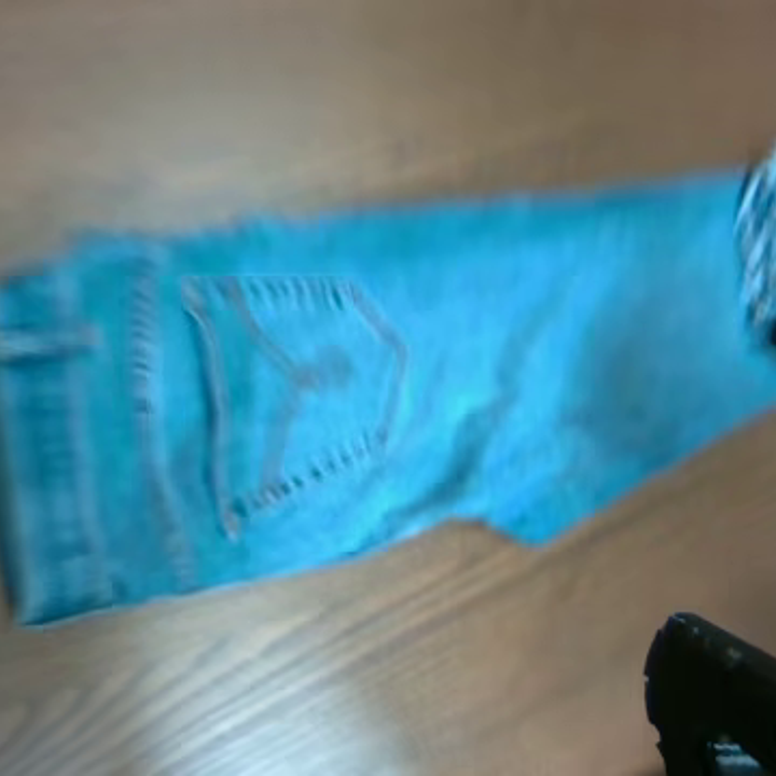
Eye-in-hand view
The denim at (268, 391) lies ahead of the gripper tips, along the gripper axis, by 32 centimeters.
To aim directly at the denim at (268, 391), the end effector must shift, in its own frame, down.
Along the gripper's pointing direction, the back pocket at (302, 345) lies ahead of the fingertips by 34 centimeters.
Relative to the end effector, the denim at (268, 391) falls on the left.
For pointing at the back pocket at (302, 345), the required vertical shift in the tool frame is down.
